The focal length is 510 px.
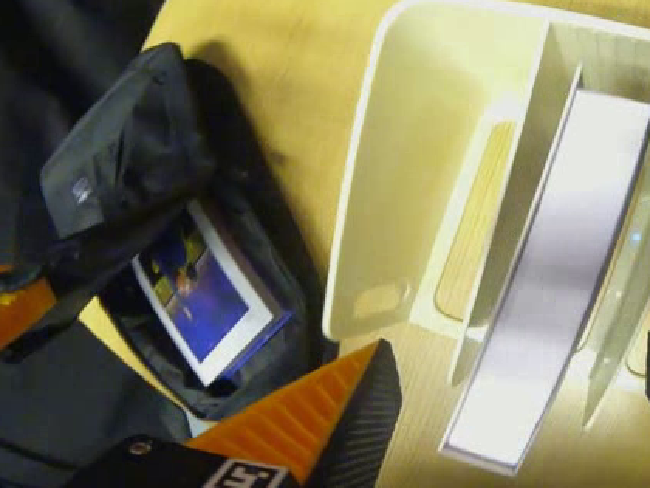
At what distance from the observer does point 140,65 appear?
51.6 cm

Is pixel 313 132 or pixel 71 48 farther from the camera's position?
pixel 71 48

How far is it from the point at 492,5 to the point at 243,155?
0.330m

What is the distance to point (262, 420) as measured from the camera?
11.8cm

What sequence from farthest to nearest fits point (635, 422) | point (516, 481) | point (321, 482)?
1. point (516, 481)
2. point (635, 422)
3. point (321, 482)

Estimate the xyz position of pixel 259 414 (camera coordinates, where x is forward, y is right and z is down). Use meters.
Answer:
(0.121, -0.020, 0.049)

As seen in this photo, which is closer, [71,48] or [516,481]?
[516,481]

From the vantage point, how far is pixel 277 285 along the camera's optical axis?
0.440 m

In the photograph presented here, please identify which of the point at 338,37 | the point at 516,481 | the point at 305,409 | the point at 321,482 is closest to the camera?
the point at 321,482

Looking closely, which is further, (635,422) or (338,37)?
(338,37)

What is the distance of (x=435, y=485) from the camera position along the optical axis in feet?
1.418

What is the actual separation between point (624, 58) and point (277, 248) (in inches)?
13.29

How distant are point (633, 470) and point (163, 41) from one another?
2.508ft

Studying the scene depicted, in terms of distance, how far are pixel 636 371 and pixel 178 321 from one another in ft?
1.424

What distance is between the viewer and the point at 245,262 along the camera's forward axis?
1.483 ft

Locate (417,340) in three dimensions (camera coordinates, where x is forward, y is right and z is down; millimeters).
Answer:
(419, 73, 94)

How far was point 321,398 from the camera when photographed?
12.7 centimetres

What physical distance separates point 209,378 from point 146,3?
3.085 ft

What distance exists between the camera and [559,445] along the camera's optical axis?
357 millimetres

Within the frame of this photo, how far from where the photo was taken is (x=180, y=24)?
602 millimetres

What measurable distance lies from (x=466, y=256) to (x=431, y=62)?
18.4 cm

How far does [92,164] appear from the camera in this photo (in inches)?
20.07

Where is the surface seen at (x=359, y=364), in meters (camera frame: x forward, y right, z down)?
(0.144, 0.008, 0.040)
